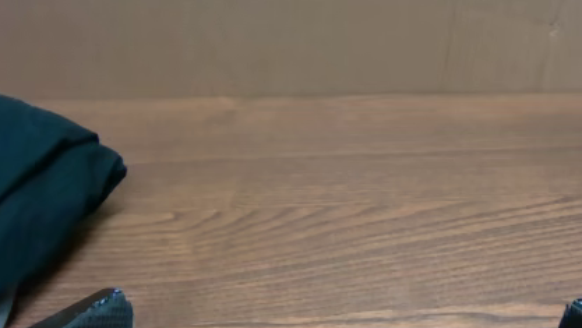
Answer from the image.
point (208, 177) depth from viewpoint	454 millimeters
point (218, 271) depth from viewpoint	344 millimeters
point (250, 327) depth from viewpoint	299 millimeters
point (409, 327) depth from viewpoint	289 millimeters
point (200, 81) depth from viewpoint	616 millimeters
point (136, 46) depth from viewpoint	592 millimeters
